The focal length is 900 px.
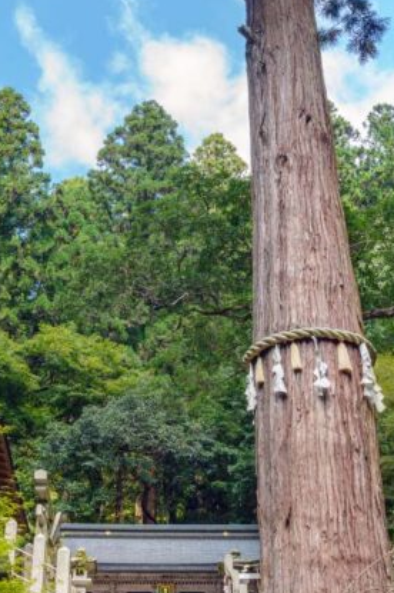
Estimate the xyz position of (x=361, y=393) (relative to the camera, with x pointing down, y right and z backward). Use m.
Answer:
(0.93, 1.61, -9.16)

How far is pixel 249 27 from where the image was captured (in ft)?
37.6

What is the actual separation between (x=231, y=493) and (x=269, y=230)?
9.00 m

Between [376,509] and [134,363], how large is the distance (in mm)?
12737

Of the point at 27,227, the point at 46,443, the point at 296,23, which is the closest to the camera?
the point at 296,23

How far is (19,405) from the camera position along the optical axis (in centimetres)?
1867

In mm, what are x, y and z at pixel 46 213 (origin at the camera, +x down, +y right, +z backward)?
(-2195, -3977, -23401)

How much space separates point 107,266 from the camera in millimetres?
13763

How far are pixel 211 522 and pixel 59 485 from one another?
324cm

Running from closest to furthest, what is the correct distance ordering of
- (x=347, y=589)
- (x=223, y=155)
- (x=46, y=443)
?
(x=347, y=589), (x=46, y=443), (x=223, y=155)

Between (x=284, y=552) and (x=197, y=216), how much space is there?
6236mm

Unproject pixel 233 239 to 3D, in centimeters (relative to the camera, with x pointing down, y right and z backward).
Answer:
(-88, 54, -1357)

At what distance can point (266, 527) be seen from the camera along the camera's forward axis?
8969 millimetres

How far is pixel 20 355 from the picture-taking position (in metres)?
19.1

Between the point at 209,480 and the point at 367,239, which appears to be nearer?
the point at 367,239

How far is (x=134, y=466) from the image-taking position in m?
17.4

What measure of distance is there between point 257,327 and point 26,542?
11.7 ft

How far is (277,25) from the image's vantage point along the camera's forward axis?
1111 centimetres

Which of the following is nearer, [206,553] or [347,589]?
[347,589]

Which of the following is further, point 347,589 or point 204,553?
point 204,553

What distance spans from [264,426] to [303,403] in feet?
1.76

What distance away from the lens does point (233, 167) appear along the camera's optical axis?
63.4ft

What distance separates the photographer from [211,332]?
47.0 ft
